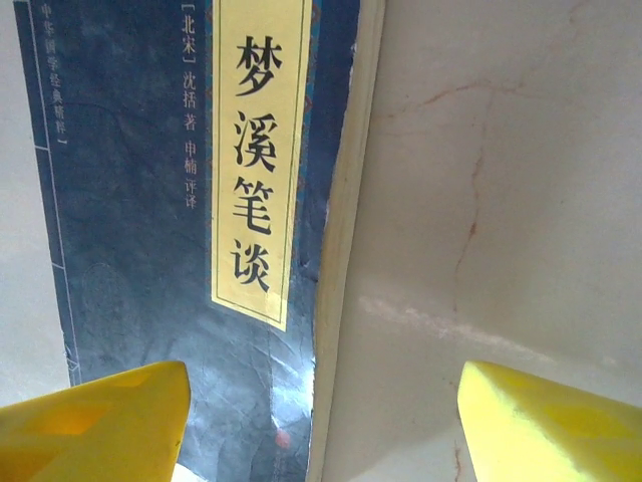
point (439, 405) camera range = 12.1 centimeters
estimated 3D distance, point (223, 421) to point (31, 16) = 16.1 centimeters
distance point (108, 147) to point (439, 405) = 13.8 centimeters
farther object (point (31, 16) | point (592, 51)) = point (31, 16)
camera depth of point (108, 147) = 13.5 centimeters
